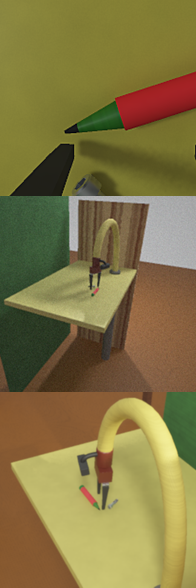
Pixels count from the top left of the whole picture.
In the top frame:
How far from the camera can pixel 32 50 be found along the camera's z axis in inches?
5.84

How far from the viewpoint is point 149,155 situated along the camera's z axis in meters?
0.157

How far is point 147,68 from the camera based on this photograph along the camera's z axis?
149 mm

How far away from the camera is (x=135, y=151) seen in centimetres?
15.7

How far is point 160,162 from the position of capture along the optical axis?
0.518 ft

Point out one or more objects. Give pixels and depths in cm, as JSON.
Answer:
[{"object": "marker", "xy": [194, 89], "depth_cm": 13.2}]
